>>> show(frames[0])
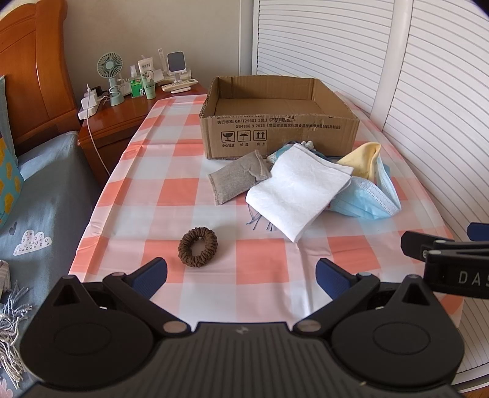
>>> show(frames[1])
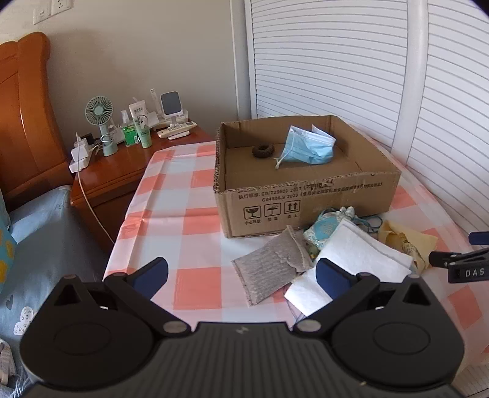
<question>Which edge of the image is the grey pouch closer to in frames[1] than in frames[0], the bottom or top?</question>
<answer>bottom</answer>
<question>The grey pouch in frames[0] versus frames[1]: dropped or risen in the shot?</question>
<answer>risen</answer>
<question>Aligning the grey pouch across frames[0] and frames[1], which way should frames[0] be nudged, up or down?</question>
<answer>down</answer>
